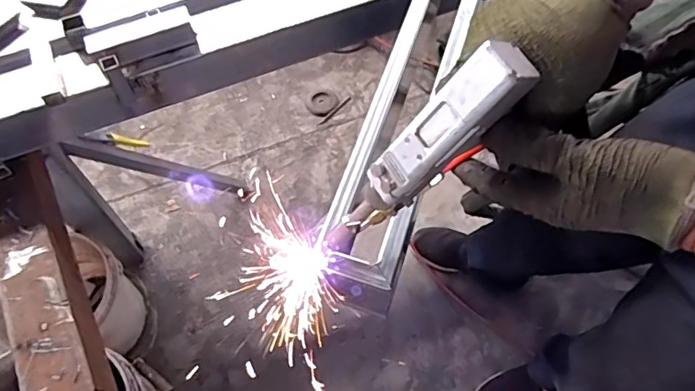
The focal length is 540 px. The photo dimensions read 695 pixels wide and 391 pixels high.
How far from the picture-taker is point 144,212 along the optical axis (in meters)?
1.44

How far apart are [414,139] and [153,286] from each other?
1139mm

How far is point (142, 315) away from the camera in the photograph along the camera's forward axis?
4.297ft

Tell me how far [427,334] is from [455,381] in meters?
0.12

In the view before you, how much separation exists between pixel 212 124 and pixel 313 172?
355 millimetres

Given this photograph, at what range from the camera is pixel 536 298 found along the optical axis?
131.8 centimetres

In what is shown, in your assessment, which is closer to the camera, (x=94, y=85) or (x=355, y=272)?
(x=355, y=272)

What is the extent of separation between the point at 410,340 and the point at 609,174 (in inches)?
39.78

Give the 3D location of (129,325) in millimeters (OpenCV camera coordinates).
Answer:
(-520, 311, 1282)

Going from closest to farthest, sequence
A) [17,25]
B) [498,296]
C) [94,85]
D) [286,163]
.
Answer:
[94,85] < [17,25] < [498,296] < [286,163]

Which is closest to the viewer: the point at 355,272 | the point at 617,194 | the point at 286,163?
the point at 617,194

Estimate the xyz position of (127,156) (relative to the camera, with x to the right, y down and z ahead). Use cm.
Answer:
(-47.9, -8.4, 116.8)

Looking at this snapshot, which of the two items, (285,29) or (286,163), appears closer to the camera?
(285,29)

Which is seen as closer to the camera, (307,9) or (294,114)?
(307,9)

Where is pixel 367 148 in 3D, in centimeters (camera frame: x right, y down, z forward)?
(2.0, -4.8, 54.6)

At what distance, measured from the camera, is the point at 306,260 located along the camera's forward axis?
19.15 inches

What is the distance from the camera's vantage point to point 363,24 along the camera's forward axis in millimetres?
816

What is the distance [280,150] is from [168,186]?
1.066ft

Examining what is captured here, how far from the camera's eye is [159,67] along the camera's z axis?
0.74 metres

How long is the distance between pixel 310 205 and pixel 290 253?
0.95 meters

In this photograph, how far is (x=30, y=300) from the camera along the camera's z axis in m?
0.68

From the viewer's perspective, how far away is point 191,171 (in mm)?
1306

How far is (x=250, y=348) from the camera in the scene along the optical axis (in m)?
1.27
